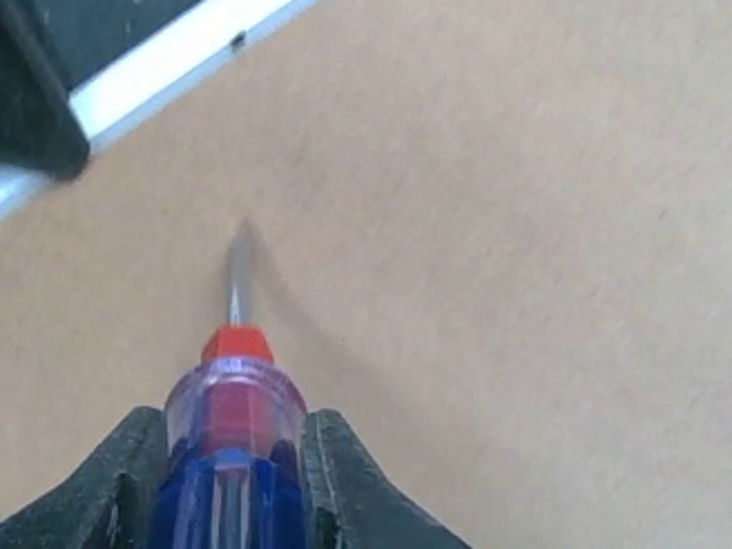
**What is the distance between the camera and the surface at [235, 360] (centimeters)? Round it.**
About 14 cm.

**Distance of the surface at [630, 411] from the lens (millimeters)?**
Approximately 224 mm.

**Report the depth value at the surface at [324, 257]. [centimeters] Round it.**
It's roughly 25 cm from the lens.

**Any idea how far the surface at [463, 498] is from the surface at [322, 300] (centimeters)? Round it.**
It's about 6 cm.

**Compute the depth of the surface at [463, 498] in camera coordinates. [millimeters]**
Estimated at 221 mm.

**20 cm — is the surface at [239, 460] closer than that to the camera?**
yep

